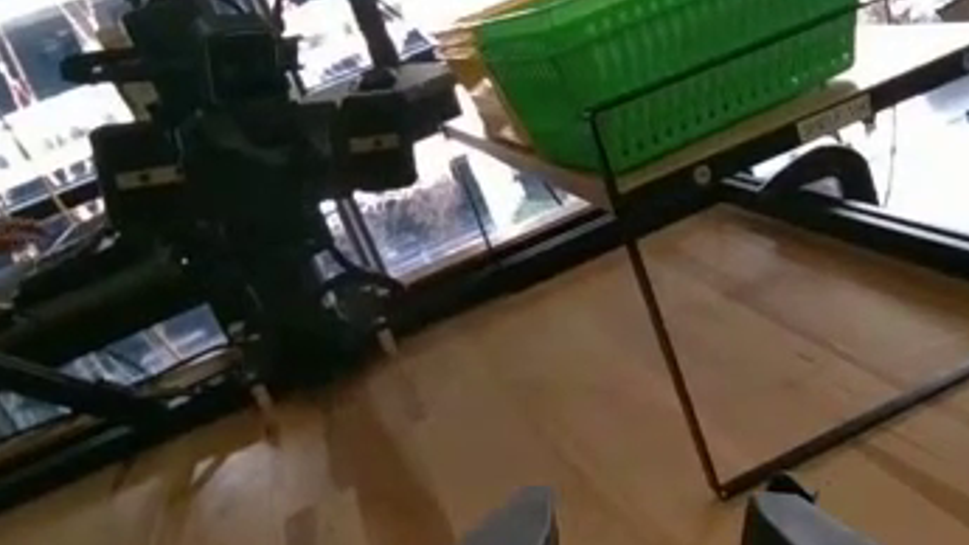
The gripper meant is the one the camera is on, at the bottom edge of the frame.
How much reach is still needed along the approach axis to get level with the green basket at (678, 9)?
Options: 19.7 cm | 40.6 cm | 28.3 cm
28.3 cm
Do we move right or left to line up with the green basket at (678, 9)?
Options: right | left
right
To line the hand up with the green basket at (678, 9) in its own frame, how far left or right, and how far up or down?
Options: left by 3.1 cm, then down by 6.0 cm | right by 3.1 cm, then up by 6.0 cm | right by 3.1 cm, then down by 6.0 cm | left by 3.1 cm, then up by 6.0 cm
right by 3.1 cm, then up by 6.0 cm
